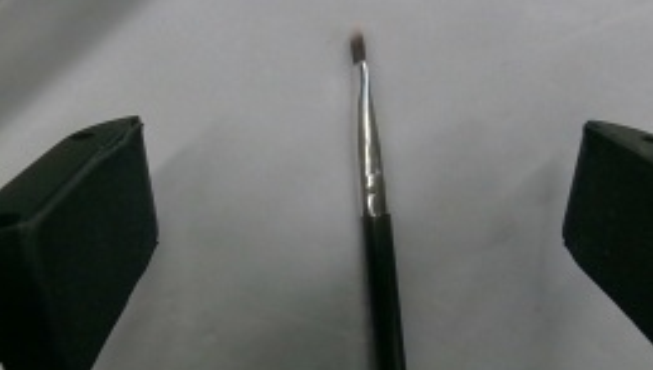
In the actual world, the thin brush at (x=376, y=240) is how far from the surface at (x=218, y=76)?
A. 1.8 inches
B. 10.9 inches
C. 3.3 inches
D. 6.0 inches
A. 1.8 inches
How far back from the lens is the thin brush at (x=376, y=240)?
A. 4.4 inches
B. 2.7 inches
A. 4.4 inches
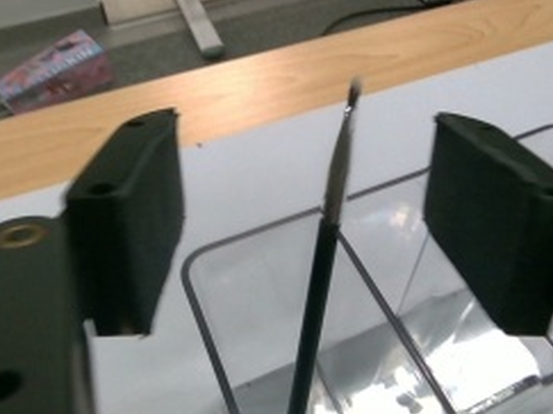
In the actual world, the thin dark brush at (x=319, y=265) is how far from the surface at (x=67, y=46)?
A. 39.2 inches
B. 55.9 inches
B. 55.9 inches
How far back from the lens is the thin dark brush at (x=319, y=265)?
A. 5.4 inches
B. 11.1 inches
A. 5.4 inches
